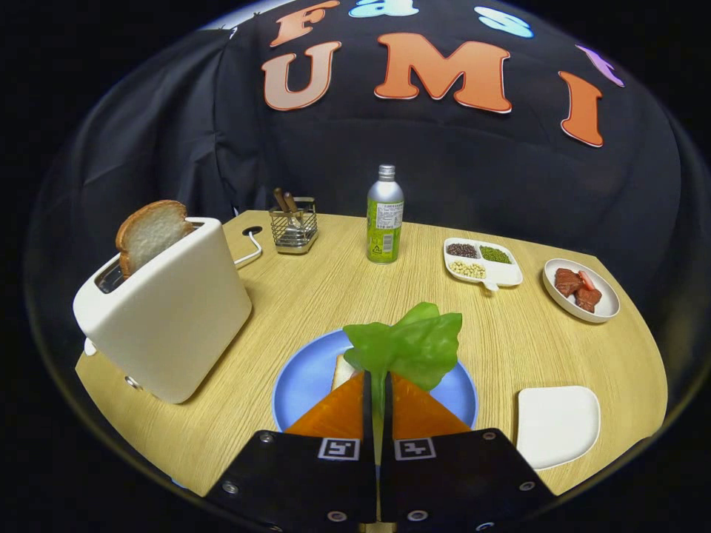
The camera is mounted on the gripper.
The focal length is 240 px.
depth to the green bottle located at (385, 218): 0.398 m
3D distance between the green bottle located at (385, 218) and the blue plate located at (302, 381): 0.307 m
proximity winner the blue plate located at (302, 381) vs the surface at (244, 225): the blue plate located at (302, 381)
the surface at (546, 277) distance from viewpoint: 0.366 m
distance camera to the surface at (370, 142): 0.598 m
